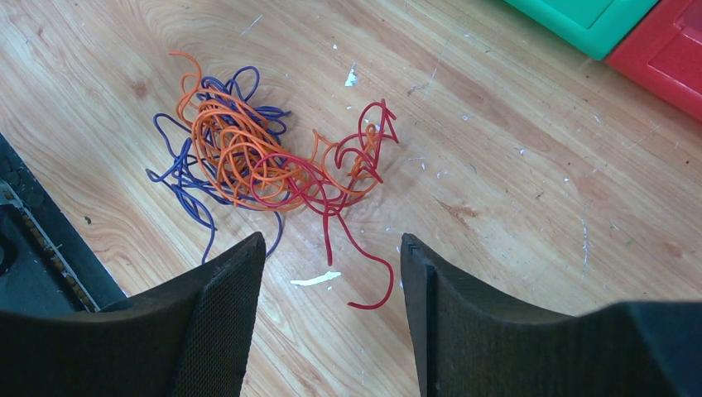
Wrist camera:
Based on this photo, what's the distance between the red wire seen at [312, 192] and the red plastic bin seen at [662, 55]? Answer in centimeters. 19.9
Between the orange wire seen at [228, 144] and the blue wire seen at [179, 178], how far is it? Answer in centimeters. 6.7
